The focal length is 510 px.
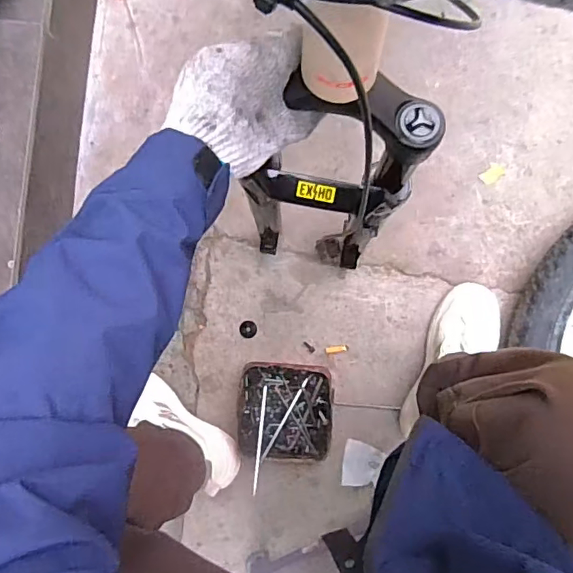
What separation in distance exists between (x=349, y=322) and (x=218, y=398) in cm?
26.4

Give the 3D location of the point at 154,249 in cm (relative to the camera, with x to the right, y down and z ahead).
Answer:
(-8.6, -2.4, 33.3)

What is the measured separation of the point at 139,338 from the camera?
322mm

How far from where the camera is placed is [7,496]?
0.24 metres

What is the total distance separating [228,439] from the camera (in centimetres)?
87.6

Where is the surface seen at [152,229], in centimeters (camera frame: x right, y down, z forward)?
(-8.8, -3.7, 33.6)

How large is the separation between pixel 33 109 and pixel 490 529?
814 millimetres

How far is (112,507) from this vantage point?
11.10 inches

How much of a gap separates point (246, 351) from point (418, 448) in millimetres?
485

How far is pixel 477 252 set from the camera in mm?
875

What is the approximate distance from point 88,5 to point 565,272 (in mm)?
925

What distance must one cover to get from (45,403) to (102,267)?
86 mm

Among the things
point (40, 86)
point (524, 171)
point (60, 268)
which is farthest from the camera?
point (524, 171)

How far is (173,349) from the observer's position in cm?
90.9

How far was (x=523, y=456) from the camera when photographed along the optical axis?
0.39m

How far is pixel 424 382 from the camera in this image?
2.455 ft

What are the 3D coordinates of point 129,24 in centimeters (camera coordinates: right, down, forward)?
(-28.0, -46.7, 91.0)

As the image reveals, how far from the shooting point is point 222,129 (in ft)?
1.23

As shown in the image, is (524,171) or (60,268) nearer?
(60,268)

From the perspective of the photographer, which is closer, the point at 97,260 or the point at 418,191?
the point at 97,260

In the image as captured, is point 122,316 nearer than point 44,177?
Yes

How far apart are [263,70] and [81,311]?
0.21 metres

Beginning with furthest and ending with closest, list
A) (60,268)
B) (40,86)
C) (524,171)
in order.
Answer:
(524,171) → (40,86) → (60,268)
